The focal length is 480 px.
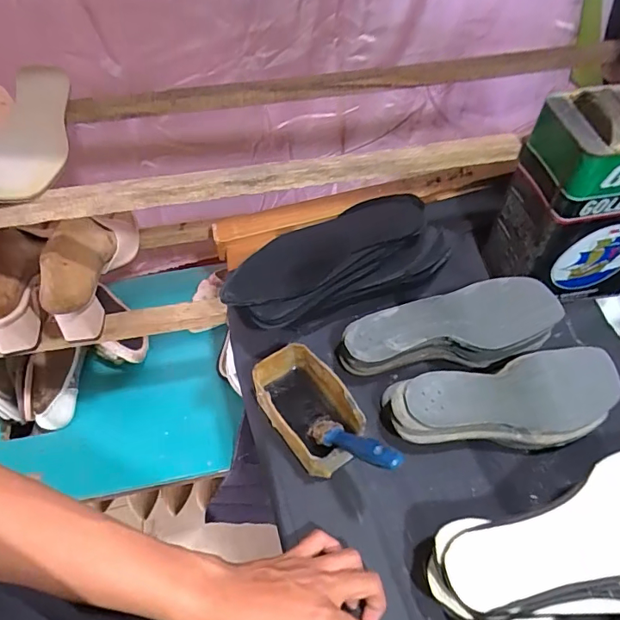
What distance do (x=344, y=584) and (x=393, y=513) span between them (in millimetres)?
105

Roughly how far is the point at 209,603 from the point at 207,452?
1.394ft

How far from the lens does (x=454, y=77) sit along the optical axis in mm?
649

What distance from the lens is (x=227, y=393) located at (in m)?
0.843

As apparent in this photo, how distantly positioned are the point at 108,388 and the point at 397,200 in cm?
59.7

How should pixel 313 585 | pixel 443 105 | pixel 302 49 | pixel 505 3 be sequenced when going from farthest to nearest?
1. pixel 443 105
2. pixel 302 49
3. pixel 505 3
4. pixel 313 585

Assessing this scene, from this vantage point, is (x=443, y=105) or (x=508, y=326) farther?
(x=443, y=105)

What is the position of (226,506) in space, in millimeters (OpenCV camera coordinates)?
(-162, 379, 930)

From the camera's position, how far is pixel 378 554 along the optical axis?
0.461 metres

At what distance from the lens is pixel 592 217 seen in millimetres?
491

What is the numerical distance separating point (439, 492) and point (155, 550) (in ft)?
0.918

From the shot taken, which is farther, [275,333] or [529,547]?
[275,333]

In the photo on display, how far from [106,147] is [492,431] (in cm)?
84.0

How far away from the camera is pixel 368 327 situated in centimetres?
53.9

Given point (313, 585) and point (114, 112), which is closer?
point (313, 585)

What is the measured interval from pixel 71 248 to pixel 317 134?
614 millimetres

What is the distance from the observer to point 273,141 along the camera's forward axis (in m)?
1.004

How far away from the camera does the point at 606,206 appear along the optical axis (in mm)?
480

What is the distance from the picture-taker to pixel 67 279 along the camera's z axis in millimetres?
578

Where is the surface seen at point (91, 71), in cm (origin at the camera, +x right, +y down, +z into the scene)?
(-39.4, -42.9, 87.0)

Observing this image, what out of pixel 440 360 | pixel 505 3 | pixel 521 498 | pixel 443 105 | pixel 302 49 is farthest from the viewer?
pixel 443 105

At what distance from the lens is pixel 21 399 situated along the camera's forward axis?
0.782 m

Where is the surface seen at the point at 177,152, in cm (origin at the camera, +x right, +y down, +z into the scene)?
(-26.8, -31.9, 97.8)
